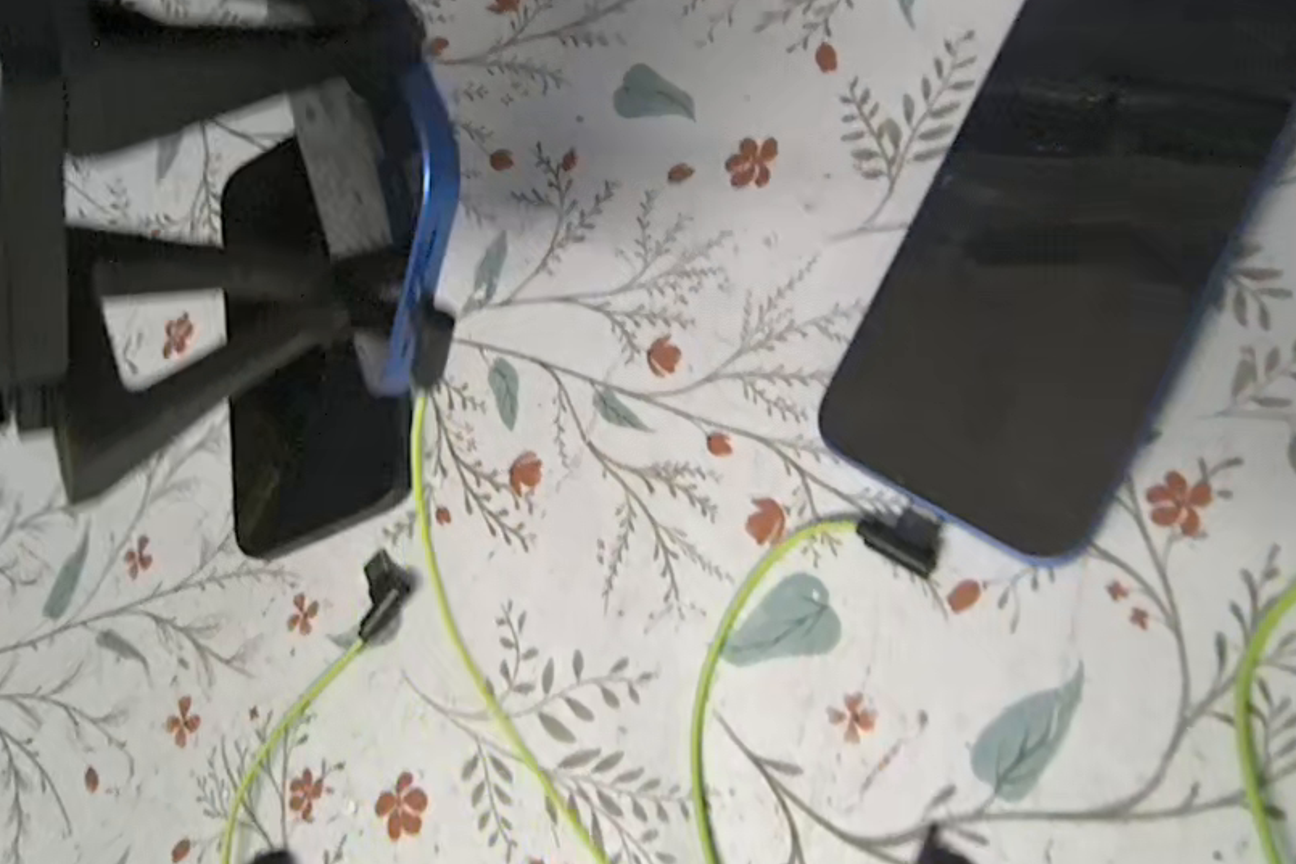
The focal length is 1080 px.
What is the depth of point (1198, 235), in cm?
25.1
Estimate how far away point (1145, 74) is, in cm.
27.0
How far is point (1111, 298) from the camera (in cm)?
25.6
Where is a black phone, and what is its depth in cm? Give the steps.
Location: (1026, 330)
Edges: (947, 156), (1212, 288)
Size in the image = √((1212 − 947)² + (288 − 156)²) = 296 px
True size ≈ 7.0 cm
Depth = focal length × true size ÷ size in the image = 1080 × 7.0 ÷ 296 = 25.5 cm
